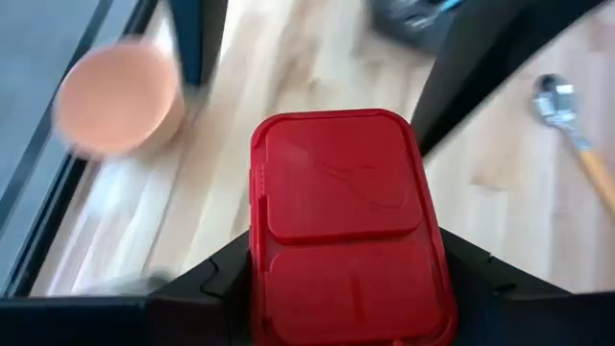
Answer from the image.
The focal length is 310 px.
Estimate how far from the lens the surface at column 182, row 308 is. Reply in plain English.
4.6 cm from the camera.
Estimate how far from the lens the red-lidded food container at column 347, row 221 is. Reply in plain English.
7.4 cm from the camera.
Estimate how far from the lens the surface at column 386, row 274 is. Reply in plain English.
7.0 cm from the camera.
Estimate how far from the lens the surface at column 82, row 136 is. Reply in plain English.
36.8 cm from the camera.
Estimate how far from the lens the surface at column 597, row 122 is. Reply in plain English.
36.7 cm from the camera.
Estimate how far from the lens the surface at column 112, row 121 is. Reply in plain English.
40.9 cm from the camera.
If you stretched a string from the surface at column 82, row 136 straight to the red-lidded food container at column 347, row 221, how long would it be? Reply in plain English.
About 41.1 cm, straight-line.
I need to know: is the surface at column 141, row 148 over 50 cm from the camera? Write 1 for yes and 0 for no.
0
